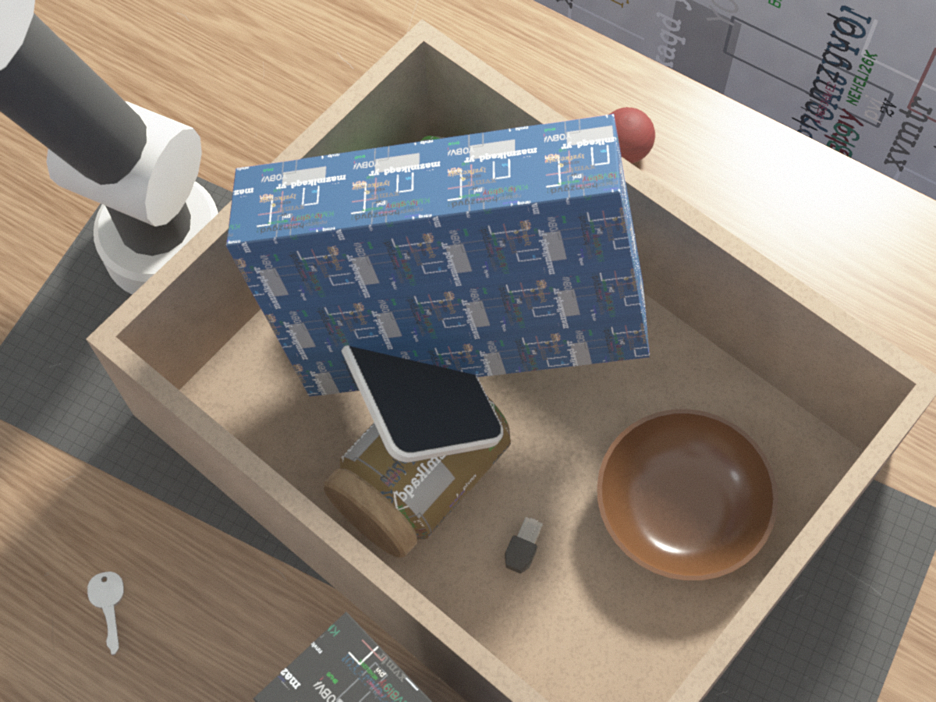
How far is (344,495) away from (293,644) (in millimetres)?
107

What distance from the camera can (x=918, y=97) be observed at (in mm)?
1243

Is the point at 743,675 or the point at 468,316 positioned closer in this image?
the point at 468,316

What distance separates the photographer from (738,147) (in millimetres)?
1023

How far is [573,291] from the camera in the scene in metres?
0.794

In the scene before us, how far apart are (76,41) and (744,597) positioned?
63.5cm

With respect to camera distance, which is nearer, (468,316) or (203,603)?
(468,316)

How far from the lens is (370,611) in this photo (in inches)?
33.93

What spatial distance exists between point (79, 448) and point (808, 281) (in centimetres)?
50.5

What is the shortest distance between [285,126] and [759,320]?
1.239 ft

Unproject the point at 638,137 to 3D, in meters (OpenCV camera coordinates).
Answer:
(0.118, -0.148, 0.987)

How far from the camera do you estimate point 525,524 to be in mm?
895

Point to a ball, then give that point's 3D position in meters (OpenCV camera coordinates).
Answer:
(633,133), at (0.115, -0.151, 0.985)

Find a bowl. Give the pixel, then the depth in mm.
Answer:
[687,494], 907 mm

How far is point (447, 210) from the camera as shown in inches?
29.18

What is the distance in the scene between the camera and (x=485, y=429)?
839 millimetres

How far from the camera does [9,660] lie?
87.9cm

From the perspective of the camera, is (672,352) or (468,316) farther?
(672,352)

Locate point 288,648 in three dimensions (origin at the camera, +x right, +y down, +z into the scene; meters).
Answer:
(-0.111, 0.184, 0.879)
